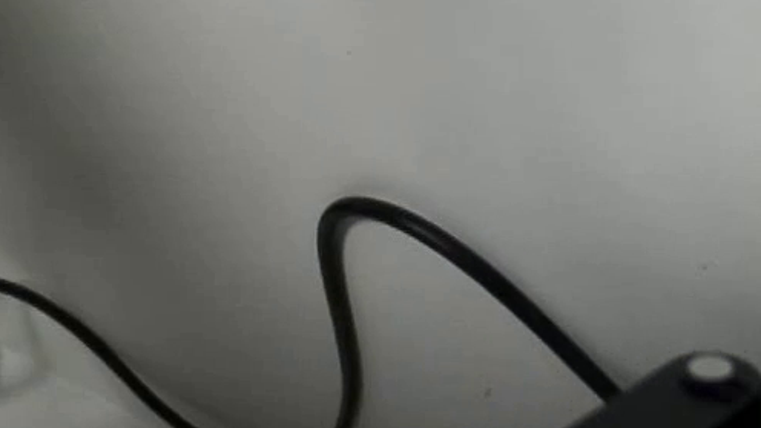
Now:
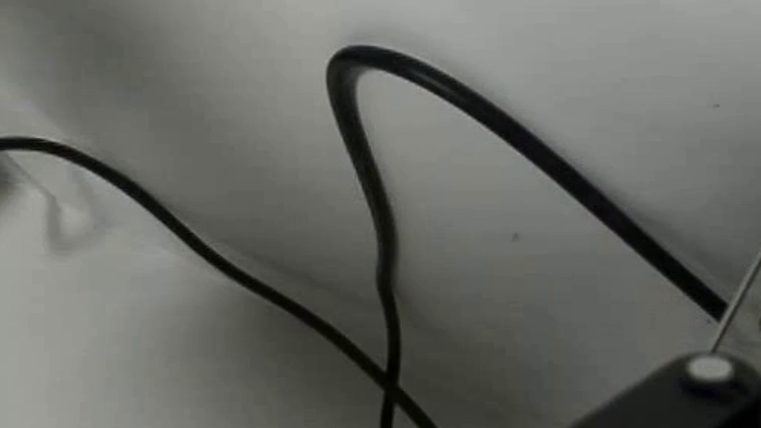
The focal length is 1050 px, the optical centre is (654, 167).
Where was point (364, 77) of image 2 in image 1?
[355, 229]
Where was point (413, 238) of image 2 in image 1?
[378, 392]
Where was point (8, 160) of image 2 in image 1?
out of view
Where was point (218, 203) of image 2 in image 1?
[176, 350]
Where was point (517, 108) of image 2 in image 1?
[506, 263]
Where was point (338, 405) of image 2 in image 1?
out of view
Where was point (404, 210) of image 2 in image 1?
[373, 364]
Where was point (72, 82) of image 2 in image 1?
[44, 222]
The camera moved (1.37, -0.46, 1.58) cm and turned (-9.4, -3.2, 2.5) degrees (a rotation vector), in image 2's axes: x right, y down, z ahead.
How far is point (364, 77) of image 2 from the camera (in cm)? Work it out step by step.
Same point in image 1: (355, 229)
Lens distortion: small
Corrected for the turn = (355, 229) rotated by (9.4, 3.2, -2.5) degrees = (416, 68)
Disparity in x = 416 - 364 = 52 px
Pixels from centre = 416 - 654 = -238 px
Depth = (focal length * move right - pixels from centre * move ahead) / disparity = (1050 * 1.37 - (-238) * 1.58) / 52 = (1438.5 - (-376.04)) / 52 = 1814.54 / 52 = 34.9 cm
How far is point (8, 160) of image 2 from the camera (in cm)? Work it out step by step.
Same point in image 1: out of view, so can't triangulate
Depth: about 69.4 cm
